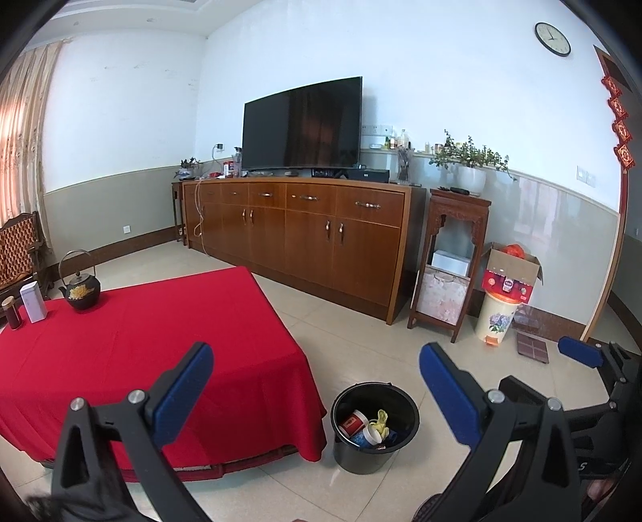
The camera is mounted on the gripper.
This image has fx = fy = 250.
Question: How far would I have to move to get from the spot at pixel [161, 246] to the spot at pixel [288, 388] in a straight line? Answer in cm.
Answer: 290.4 centimetres.

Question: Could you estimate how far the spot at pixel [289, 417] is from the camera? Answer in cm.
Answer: 52.1 centimetres.

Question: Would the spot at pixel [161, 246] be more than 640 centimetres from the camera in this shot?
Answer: No.

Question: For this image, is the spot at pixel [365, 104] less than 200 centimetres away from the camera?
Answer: Yes.

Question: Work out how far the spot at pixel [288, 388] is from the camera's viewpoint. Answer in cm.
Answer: 48.1 centimetres.

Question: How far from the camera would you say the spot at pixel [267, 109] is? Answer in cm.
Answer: 171.5 centimetres.

